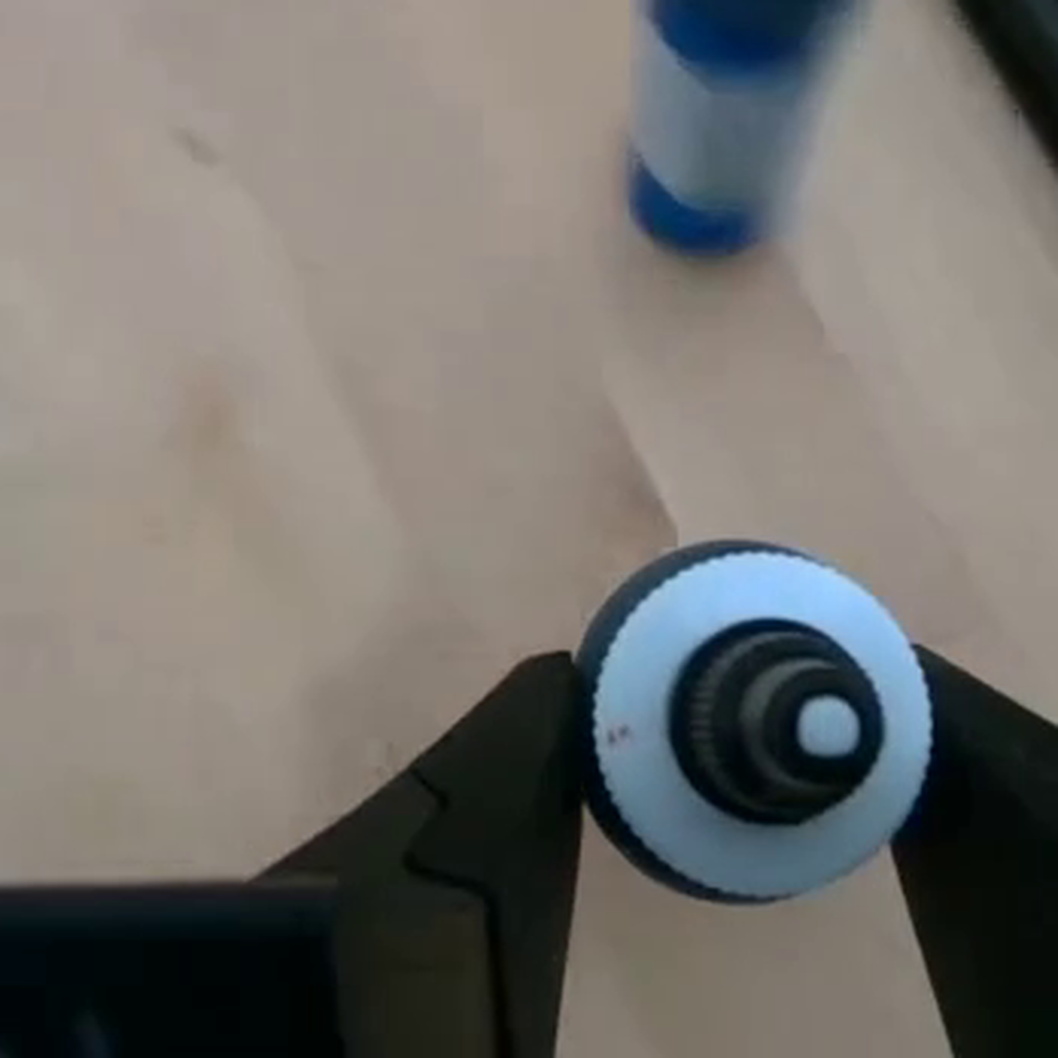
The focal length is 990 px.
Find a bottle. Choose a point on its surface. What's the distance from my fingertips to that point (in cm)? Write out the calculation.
Where the fingertips would meet: pixel (726, 683), depth ≈ 10.9 cm
Bottle: pixel (740, 22), depth ≈ 13.9 cm
Forward = object depth - fingertip depth = 13.9 - 10.9 = 3.0 cm
Right of the fingertips ≈ 0.5 cm
Down from the fingertips ≈ -8.8 cm
Total distance = √(forward² + right² + down²) = √(3.0² + 0.5² + (-8.8)²) = 9.3 cm
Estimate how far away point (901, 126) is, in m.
0.210
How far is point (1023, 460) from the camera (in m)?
0.195
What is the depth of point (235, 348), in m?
0.191
